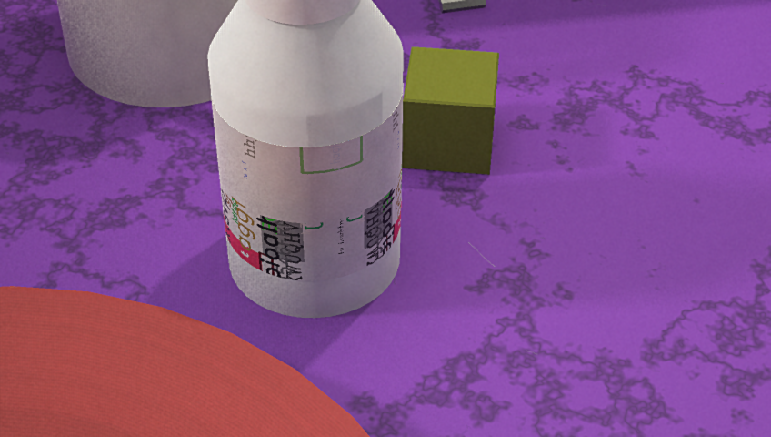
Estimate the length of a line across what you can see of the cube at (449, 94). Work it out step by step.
Real size ≈ 3.8 cm
Edges: (444, 170), (453, 49)
Size in pixels = √((453 - 444)² + (170 - 49)²) = 121 px
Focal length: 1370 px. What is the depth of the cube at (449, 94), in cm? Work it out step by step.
Depth = focal length × real size / size in pixels = 1370 × 3.8 / 121 = 43.0 cm
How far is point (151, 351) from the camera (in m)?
0.35
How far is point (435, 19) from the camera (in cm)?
49.5
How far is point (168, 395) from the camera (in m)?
0.35
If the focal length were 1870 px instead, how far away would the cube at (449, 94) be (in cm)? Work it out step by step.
Depth = focal length × real size / size in pixels = 1870 × 3.8 / 121 = 58.7 cm
